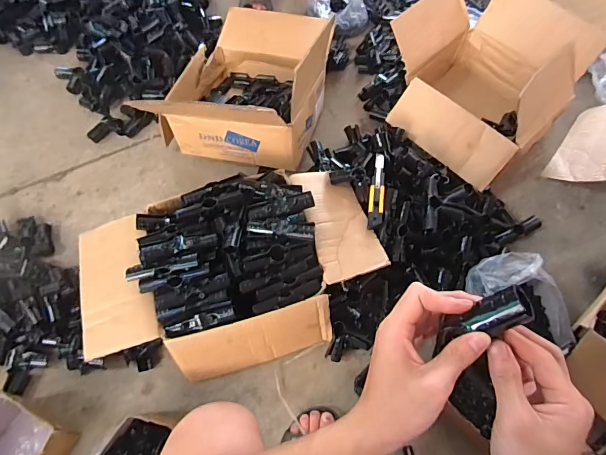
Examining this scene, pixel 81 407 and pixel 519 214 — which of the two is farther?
pixel 519 214

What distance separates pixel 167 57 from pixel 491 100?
949 millimetres

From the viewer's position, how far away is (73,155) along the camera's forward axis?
1.09 m

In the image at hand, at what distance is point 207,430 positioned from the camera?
38.3cm

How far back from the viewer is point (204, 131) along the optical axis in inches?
37.65

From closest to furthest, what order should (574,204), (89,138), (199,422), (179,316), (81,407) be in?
(199,422) < (179,316) < (81,407) < (574,204) < (89,138)

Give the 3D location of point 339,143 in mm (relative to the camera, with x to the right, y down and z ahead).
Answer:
(97, -220, 1036)

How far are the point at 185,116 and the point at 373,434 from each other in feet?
2.64

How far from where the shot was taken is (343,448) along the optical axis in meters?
0.31

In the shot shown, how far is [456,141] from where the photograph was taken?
0.95 meters

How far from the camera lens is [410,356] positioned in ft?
1.04

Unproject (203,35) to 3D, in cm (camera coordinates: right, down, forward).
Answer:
(-30.8, -59.7, 125.7)

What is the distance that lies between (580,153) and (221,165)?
0.96 metres

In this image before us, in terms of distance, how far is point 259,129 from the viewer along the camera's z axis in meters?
0.92

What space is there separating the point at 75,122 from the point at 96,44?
22.3 cm

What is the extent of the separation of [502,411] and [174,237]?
2.021ft

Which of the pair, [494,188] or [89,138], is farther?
[89,138]

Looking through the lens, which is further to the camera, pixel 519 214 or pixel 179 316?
pixel 519 214

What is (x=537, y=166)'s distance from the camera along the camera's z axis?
104.4 cm

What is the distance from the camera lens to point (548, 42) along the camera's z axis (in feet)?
3.32

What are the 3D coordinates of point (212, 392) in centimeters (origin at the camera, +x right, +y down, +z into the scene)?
(-17.8, 32.8, 80.1)

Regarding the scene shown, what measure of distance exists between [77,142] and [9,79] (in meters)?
0.34

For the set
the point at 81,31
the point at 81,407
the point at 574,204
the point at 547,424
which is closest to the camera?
the point at 547,424
